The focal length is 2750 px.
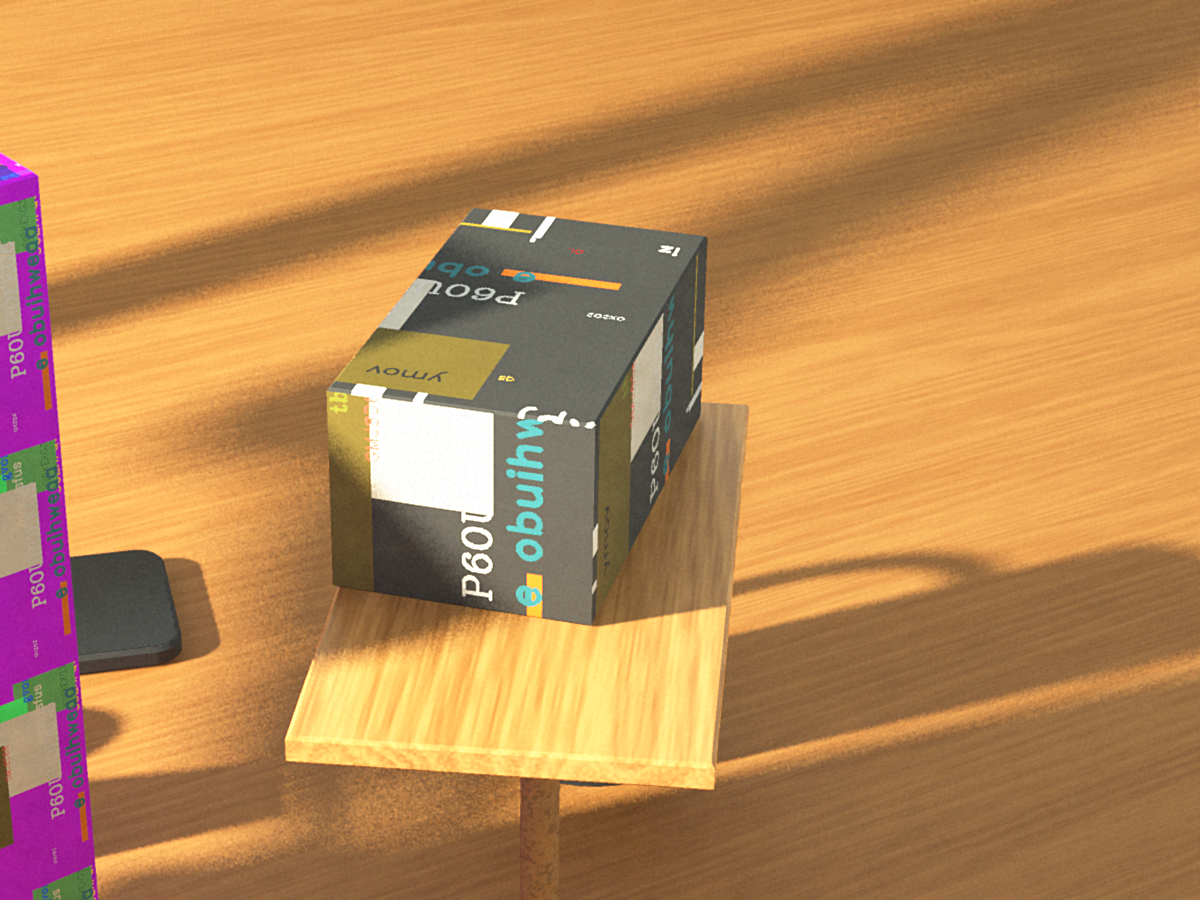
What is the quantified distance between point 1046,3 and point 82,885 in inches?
41.43

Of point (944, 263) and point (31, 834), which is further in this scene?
point (944, 263)

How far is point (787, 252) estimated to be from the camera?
1.338 meters

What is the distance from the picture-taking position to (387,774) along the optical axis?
94.1cm

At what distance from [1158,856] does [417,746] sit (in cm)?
33.1

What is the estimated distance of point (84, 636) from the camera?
3.282 ft

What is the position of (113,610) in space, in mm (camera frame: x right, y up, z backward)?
(-180, -59, -1017)

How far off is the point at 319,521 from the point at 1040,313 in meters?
0.379

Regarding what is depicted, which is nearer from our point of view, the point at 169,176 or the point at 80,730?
the point at 80,730

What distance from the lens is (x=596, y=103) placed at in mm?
1513

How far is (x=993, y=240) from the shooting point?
53.37 inches

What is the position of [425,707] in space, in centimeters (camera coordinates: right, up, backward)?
(-4.4, -6.5, -69.1)

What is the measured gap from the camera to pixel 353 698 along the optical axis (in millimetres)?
694

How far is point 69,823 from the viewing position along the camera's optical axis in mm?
788

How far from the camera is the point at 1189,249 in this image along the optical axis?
1.350 meters

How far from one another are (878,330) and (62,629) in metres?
0.582

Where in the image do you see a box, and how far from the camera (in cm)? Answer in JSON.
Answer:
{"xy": [517, 415], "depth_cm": 70.3}

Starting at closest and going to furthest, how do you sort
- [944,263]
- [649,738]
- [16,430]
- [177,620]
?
[649,738] → [16,430] → [177,620] → [944,263]
